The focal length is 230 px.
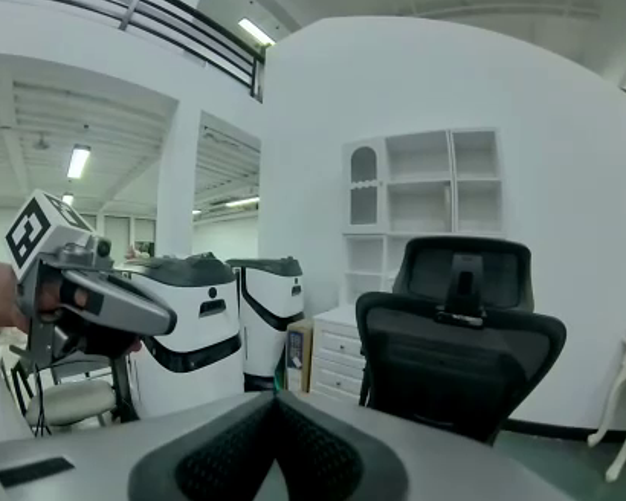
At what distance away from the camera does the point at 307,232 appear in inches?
77.31

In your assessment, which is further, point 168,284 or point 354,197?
point 354,197

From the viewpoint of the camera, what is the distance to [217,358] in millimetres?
981

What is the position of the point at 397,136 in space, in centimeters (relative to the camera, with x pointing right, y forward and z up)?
(55.7, 143.3, 74.1)

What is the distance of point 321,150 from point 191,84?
1.24m

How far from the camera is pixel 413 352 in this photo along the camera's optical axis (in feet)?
1.77

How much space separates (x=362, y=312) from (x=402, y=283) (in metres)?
0.13

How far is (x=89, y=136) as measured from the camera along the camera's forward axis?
192.5cm

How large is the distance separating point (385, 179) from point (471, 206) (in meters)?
0.55

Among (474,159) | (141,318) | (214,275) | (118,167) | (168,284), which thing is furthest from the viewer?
(118,167)

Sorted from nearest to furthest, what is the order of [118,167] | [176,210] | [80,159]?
[176,210], [80,159], [118,167]

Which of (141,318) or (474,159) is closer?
(141,318)

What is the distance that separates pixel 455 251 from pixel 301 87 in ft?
7.42

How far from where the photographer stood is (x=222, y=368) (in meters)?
1.00

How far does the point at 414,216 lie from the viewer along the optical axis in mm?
1487

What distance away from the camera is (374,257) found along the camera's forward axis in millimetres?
1535

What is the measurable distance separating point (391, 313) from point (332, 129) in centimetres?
174.9

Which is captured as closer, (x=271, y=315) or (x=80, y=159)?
(x=271, y=315)

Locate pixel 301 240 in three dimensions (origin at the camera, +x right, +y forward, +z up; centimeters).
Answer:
(-9.7, 199.4, 8.8)

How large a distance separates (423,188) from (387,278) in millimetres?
613

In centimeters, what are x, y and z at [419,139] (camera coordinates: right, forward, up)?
(69.4, 141.3, 72.2)

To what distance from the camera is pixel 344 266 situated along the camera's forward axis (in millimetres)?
1592

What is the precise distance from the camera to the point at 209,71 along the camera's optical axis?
1.75 m
